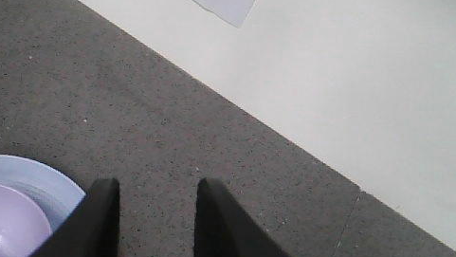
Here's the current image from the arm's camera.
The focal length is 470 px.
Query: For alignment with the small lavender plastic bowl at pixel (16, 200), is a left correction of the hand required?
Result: Yep.
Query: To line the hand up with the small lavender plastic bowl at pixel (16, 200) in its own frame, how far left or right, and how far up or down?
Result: You'd move 5.5 inches to the left and 7.5 inches down.
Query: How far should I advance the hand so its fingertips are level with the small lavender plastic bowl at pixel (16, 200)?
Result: About 11.7 inches, forward only.
